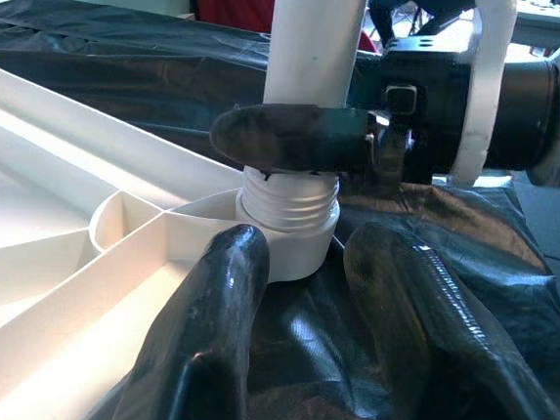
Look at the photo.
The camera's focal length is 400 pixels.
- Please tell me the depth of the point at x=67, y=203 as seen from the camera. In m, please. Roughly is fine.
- around 0.21 metres
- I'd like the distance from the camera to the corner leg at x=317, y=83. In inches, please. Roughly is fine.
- around 6 inches
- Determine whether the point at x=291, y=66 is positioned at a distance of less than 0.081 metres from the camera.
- no
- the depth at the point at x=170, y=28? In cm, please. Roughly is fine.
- around 47 centimetres
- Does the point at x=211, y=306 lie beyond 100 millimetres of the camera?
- no
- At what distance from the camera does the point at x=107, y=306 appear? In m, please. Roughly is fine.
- around 0.16 metres
